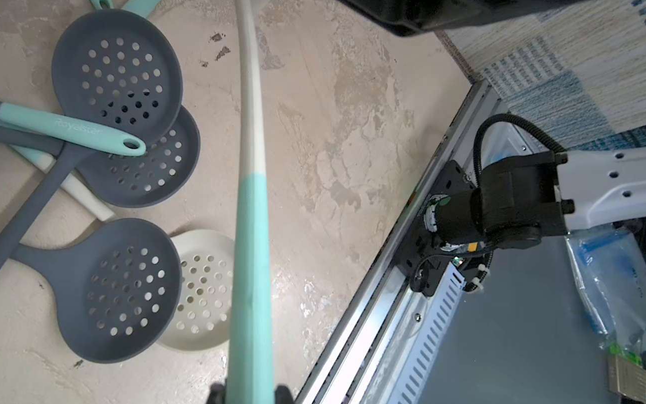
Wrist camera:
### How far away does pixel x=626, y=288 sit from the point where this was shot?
about 719 mm

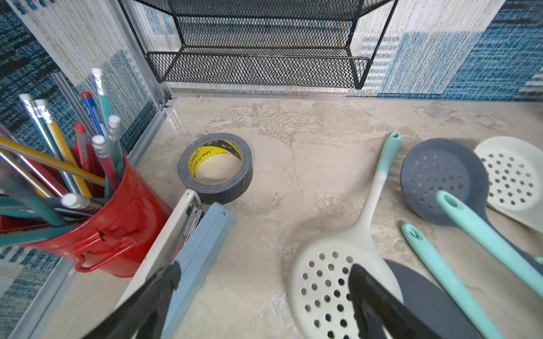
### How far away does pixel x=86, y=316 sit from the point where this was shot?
about 195 mm

